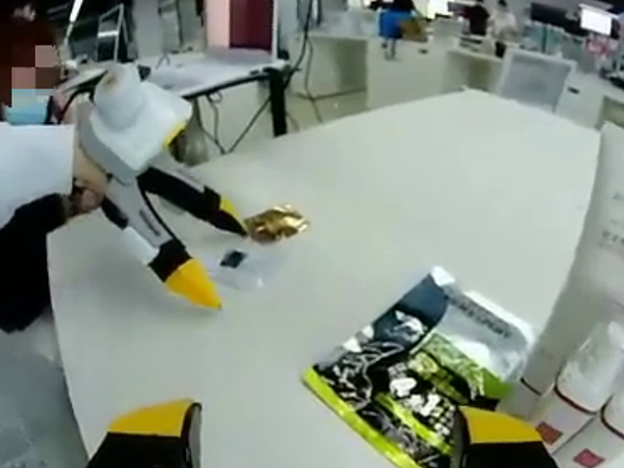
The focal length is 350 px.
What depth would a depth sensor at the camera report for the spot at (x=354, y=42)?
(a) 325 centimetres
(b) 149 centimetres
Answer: a
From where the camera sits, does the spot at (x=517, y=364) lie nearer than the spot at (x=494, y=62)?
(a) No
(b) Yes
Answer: b
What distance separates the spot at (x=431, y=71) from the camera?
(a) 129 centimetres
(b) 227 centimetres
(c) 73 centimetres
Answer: b
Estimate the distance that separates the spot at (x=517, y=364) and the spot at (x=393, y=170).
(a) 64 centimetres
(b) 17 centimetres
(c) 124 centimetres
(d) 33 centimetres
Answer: d
